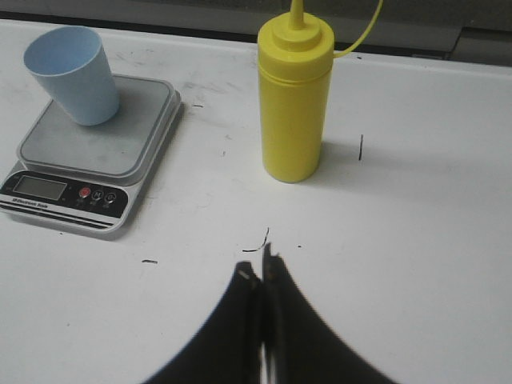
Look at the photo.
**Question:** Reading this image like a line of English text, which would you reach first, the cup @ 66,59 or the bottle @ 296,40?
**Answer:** the cup

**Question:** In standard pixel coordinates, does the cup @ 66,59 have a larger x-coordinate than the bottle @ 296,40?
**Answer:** no

